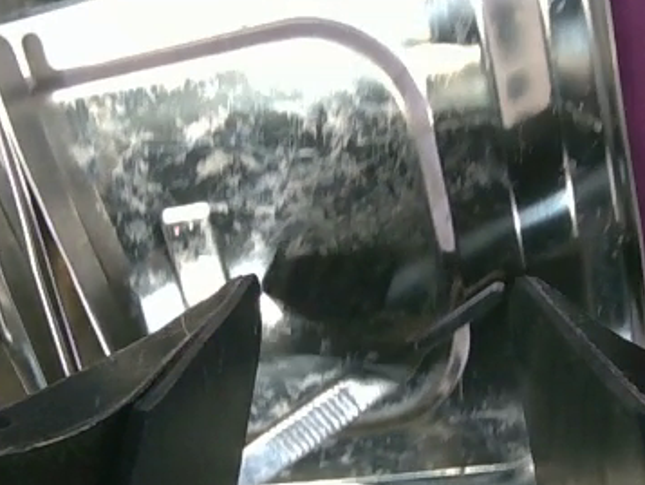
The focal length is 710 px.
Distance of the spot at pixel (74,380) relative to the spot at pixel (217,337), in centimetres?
~2.5 centimetres

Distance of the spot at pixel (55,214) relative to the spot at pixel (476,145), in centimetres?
~9.3 centimetres

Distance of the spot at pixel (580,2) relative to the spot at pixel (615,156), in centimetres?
~2.9 centimetres

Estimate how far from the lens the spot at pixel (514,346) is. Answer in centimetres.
~14.9 centimetres

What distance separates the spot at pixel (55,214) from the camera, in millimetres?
~162 millimetres

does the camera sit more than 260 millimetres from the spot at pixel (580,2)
no

